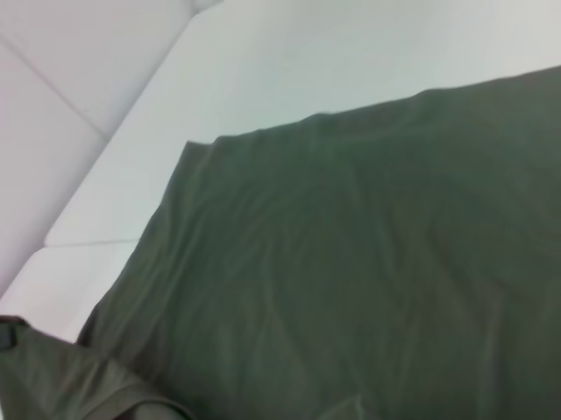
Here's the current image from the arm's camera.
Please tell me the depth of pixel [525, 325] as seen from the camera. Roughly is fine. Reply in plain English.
33 centimetres or so.

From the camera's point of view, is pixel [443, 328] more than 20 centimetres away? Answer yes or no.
Yes.

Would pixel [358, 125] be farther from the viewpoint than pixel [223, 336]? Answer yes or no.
Yes.

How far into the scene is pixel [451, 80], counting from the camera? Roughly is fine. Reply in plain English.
The camera is 52 centimetres from pixel [451, 80].

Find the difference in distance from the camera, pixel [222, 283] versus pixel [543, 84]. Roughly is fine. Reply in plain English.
7 centimetres.

